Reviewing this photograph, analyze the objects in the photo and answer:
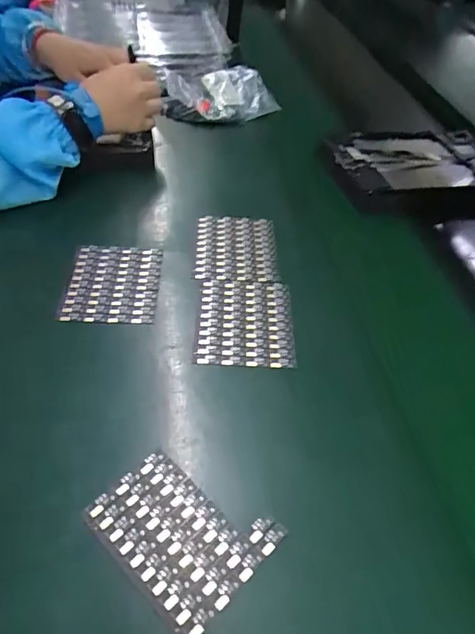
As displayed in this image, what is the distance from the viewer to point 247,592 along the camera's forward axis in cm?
40.5

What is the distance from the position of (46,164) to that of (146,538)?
0.394 m

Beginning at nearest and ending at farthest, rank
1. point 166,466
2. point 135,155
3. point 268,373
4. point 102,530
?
point 102,530 < point 166,466 < point 268,373 < point 135,155

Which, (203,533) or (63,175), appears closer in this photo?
(203,533)

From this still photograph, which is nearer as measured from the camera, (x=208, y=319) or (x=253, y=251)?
(x=208, y=319)

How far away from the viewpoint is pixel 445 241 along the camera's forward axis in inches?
25.47

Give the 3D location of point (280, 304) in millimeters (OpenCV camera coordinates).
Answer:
(40, -12, 439)

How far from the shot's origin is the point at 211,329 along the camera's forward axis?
0.410 m

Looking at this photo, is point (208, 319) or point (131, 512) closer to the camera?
point (131, 512)

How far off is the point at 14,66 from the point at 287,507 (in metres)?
0.680

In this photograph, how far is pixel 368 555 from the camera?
0.415 metres

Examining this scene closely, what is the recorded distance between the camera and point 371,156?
633 millimetres

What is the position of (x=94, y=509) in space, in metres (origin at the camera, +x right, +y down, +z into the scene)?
(-0.091, 0.122, 0.298)

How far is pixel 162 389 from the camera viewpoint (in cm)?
36.5

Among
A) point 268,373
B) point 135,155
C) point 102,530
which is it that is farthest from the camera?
point 135,155

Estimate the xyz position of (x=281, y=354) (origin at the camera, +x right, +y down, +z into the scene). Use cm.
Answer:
(3.7, 3.1, 39.6)

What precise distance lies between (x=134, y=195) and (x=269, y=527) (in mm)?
434

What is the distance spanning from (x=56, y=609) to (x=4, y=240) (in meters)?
0.381

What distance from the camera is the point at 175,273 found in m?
0.469

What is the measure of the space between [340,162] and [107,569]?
546 millimetres

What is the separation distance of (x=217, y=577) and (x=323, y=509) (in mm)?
158

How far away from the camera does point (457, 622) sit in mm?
403

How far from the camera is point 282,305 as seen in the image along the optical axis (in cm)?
43.9
